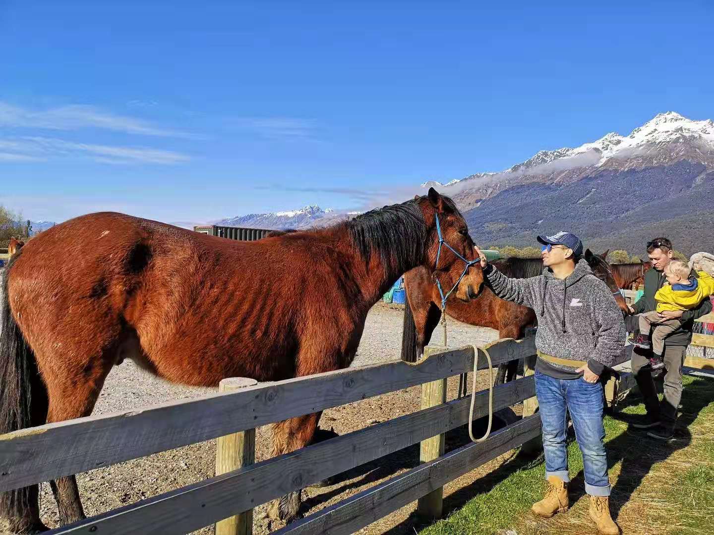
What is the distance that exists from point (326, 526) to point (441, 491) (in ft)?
4.16

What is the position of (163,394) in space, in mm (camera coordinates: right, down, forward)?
(-2870, 1878, 6730)

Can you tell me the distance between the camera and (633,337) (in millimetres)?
8195

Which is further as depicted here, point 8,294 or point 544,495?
point 544,495

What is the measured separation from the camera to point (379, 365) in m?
2.79

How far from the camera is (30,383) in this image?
2820 millimetres

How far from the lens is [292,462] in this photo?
228 cm

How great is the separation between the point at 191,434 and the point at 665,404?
5658mm

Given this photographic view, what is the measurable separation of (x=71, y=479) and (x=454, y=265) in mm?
3183

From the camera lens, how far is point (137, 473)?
3980 mm

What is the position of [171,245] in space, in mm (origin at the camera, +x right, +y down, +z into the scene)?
(-1210, -141, 2967)

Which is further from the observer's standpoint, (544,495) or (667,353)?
(667,353)

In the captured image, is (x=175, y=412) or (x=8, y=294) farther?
(x=8, y=294)

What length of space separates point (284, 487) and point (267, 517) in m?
1.46

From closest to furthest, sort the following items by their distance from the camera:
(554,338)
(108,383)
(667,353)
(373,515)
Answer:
(373,515), (554,338), (667,353), (108,383)

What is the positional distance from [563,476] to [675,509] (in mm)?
1140

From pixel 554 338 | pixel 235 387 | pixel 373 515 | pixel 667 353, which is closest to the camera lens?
pixel 235 387

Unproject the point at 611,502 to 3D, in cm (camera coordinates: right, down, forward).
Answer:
(213, 197, 381)

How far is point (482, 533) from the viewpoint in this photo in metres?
3.20

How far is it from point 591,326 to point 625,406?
4.39 metres

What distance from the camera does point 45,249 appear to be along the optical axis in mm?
2760

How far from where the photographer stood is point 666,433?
525 cm

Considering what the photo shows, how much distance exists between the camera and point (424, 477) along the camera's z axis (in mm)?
3133
